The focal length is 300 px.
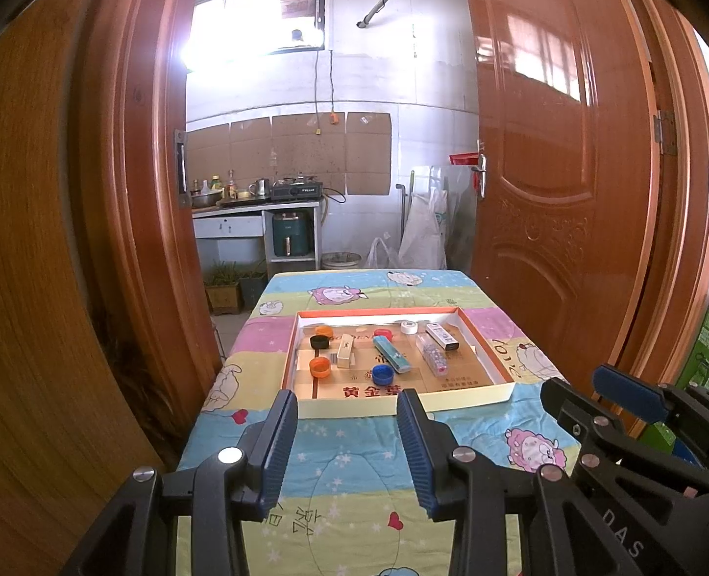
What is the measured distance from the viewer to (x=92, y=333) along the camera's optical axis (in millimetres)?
180

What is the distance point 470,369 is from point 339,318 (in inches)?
9.56

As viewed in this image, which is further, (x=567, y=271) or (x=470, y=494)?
(x=567, y=271)

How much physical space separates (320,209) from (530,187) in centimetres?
130.8

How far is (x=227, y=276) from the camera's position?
2.034 m

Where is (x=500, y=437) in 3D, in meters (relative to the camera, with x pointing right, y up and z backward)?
(0.174, -0.172, -0.293)

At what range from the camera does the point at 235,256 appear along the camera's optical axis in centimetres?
212.5

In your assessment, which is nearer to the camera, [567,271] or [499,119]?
[567,271]

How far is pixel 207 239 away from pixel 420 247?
4.733ft

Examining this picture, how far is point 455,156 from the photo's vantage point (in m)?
1.755

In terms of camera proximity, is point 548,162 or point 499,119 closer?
point 548,162

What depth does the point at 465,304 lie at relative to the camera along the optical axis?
0.637 m

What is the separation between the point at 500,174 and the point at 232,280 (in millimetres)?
1771

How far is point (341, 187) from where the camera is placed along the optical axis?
221.6 centimetres

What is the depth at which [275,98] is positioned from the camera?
1.934m

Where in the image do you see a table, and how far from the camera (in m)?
(352, 467), 0.271 m

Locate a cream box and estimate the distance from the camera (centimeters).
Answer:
(345, 354), 42.0 centimeters

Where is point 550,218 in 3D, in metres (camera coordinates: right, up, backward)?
(0.568, 0.216, -0.726)

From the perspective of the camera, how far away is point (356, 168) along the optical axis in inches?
85.60
